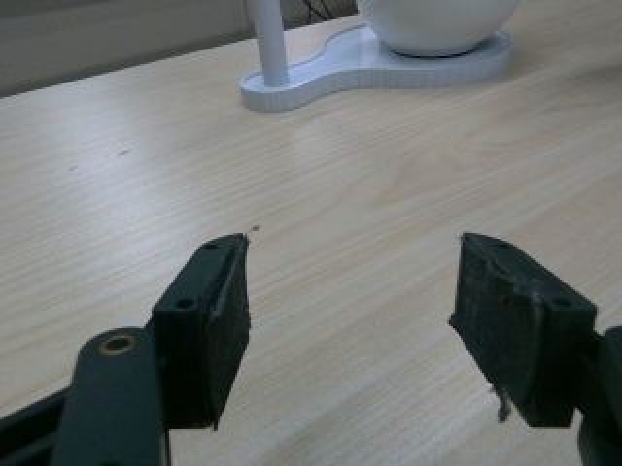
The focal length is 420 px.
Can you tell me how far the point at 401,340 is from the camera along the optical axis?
0.149 metres

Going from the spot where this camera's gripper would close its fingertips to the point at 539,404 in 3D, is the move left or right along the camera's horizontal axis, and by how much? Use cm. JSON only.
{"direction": "right", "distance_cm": 2.8}

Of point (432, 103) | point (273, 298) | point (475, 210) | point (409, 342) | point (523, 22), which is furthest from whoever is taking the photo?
point (523, 22)

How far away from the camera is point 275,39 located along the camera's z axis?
302 mm

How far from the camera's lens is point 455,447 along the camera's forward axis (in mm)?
119

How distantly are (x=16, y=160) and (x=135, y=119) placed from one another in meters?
0.084

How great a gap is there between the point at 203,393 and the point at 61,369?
0.108m

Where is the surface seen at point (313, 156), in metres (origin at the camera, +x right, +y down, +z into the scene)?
(0.002, -0.047, 0.257)

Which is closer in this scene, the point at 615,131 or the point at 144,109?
the point at 615,131

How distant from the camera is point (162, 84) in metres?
0.385

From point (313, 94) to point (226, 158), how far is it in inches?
3.93

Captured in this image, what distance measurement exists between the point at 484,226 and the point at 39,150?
293 millimetres

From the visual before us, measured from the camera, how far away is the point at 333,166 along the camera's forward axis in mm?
246

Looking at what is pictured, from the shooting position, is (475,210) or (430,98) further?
(430,98)

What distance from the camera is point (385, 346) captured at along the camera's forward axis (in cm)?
14.7

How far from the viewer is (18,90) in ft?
4.166

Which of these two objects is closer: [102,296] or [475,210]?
[102,296]

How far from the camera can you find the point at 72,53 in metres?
1.299

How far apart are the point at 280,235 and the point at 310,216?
0.019 meters

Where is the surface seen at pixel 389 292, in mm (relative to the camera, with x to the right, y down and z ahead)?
(31, 23, 167)

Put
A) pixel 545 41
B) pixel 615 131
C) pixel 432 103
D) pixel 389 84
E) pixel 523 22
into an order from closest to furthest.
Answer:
pixel 615 131
pixel 432 103
pixel 389 84
pixel 545 41
pixel 523 22

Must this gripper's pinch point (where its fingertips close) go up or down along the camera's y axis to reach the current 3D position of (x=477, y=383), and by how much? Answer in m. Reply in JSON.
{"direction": "down", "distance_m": 0.041}

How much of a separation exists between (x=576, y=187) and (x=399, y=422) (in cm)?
15.9

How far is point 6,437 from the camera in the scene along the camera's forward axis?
6.2 cm

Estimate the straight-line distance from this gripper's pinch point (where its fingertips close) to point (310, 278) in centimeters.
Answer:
6.5

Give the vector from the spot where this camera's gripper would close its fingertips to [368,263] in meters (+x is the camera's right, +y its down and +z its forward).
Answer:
(0.013, 0.005, 0.067)

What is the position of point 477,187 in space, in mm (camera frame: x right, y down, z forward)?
(87, -24, 218)
